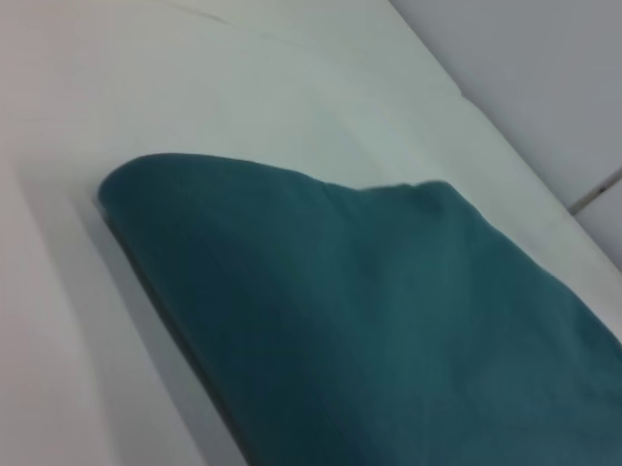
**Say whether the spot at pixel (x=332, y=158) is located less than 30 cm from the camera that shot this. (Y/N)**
N.

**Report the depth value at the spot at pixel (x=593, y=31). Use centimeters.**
79.5 cm.

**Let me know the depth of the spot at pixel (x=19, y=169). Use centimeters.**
25.0 cm.

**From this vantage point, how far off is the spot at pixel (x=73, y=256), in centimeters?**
23.9 cm.

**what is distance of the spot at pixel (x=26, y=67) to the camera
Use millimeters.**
294 mm.

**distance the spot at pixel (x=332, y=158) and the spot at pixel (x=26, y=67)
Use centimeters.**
21.0 cm.

